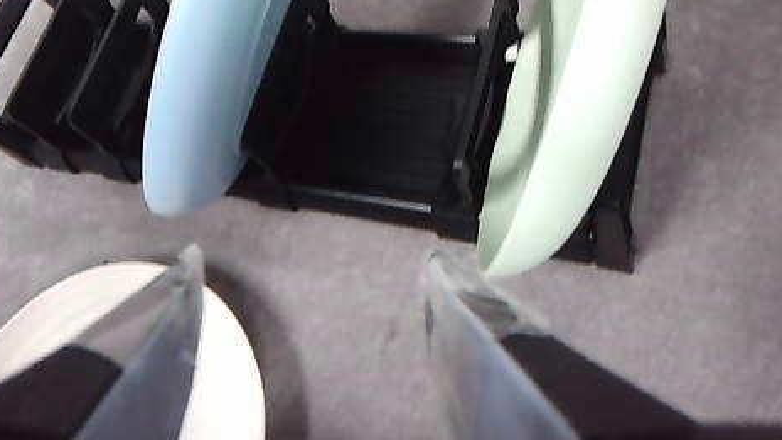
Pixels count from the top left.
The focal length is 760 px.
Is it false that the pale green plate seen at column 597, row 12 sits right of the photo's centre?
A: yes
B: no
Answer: B
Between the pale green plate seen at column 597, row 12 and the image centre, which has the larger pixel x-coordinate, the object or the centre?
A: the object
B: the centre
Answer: A
